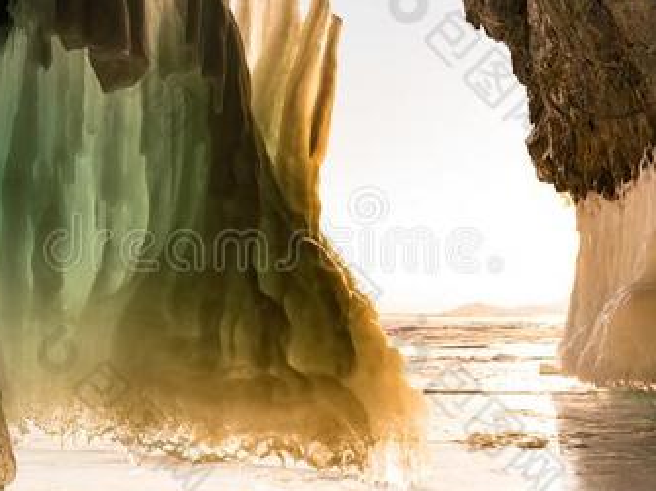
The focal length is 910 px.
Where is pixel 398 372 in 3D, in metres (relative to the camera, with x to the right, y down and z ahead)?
(0.29, 0.52, 3.80)

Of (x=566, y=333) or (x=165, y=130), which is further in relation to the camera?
(x=566, y=333)

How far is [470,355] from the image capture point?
14851mm

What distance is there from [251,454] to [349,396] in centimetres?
46

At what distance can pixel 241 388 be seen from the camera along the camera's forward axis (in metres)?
3.49

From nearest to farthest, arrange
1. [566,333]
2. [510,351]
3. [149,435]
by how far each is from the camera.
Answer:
[149,435] < [566,333] < [510,351]

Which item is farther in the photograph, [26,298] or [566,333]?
[566,333]

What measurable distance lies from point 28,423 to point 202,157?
1.30 meters

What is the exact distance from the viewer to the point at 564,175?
447 inches

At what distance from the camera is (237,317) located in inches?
145

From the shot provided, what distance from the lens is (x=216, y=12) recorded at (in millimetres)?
3737

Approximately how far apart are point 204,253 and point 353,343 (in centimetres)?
72

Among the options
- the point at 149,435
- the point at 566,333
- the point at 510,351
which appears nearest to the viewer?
the point at 149,435

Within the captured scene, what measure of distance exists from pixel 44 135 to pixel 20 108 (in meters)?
0.15

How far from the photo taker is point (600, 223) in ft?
36.2

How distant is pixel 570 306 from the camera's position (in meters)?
11.6

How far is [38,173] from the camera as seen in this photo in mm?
3834

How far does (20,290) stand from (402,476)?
5.71ft

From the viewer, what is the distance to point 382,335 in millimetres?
3892

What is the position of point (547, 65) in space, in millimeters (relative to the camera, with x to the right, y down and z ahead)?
(2484, -2047, 10411)

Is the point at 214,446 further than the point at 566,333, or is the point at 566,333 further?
the point at 566,333

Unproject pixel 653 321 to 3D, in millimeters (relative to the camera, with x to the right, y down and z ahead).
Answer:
(2989, 700, 8563)

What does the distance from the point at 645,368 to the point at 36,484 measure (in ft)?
20.1
